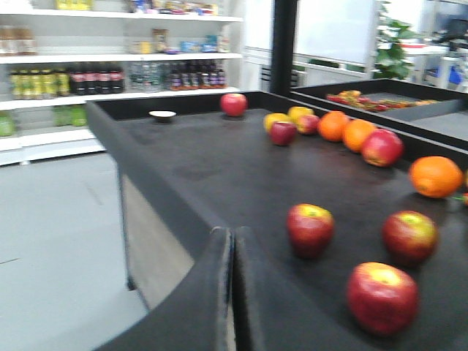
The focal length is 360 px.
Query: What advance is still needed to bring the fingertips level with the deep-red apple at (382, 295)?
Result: 237 millimetres in the pointing direction.
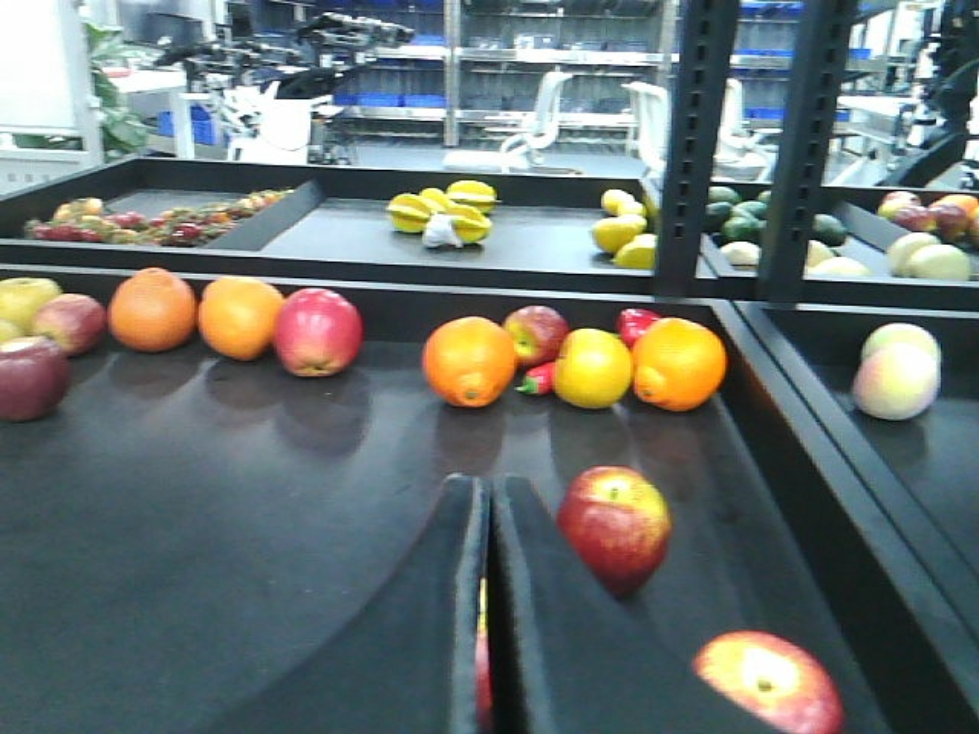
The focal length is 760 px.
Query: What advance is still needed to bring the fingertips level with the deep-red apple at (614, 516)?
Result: 311 millimetres in the pointing direction.
